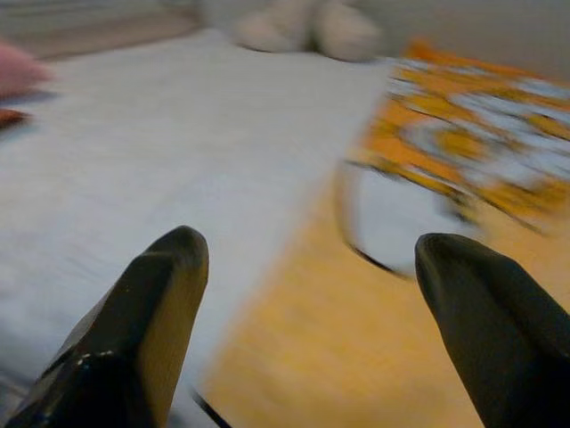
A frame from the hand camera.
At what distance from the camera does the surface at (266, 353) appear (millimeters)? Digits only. 274
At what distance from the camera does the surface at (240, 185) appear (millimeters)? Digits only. 464
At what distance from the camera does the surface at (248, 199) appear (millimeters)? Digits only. 438
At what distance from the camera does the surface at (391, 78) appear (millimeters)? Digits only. 930
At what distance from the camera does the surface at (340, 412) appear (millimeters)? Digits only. 242
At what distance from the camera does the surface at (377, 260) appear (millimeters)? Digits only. 328
